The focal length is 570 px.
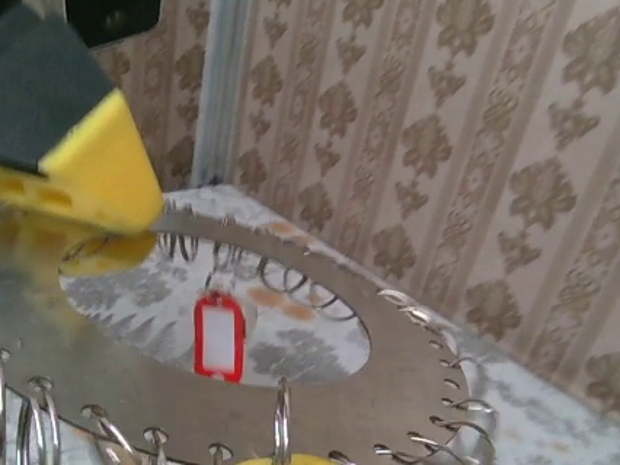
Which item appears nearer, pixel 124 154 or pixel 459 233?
pixel 124 154

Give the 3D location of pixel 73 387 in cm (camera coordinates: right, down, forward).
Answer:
(-4.5, 3.0, 10.5)

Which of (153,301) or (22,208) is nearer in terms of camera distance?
(22,208)

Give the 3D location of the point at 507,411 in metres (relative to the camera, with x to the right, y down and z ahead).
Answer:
(0.175, 0.160, 0.507)

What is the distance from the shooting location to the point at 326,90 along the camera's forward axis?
75.8 cm

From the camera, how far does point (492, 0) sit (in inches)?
23.21

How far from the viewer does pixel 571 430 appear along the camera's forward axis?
1.646 ft

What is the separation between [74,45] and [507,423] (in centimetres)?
46.0

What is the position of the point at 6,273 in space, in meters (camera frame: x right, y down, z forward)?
(-0.075, 0.010, 0.134)

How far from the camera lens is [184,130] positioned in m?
0.883

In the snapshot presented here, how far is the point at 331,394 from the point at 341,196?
642 mm

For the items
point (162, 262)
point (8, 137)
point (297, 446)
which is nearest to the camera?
point (297, 446)

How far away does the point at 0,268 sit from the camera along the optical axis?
13.6cm

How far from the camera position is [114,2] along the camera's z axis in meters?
0.221

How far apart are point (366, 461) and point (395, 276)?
614mm

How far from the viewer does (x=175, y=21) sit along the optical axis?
2.616 ft

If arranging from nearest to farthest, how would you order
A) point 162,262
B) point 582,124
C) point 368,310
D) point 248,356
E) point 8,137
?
point 8,137, point 368,310, point 248,356, point 582,124, point 162,262

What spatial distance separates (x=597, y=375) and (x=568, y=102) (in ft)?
0.867

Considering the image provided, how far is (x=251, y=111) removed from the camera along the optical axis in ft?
2.855

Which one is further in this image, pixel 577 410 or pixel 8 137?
pixel 577 410

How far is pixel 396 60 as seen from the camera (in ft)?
2.223

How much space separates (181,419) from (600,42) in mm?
546

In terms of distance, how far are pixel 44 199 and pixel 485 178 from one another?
0.528 meters
